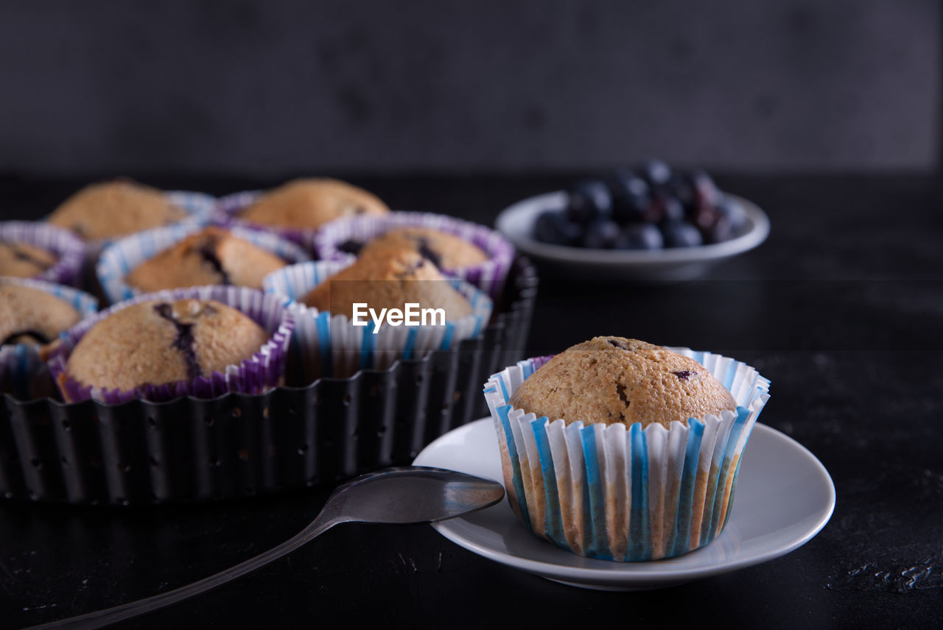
1. I'd like the distance from the camera to the blue striped cupcake liner at x=625, y=470. Report lengths in inches.
13.5 inches
2. Compute the real length of the white ceramic bowl at x=618, y=258. Report lengths in inches.
4.8 inches
3. longest dimension the white ceramic plate at x=745, y=539
Report lengths in inches.
4.1 inches
4. How long is the white bowl of blueberries at x=636, y=226 please (inches)?
5.0 inches
5. Determine whether the white ceramic plate at x=745, y=539 or the white bowl of blueberries at x=636, y=226 is closer to the camera.
the white ceramic plate
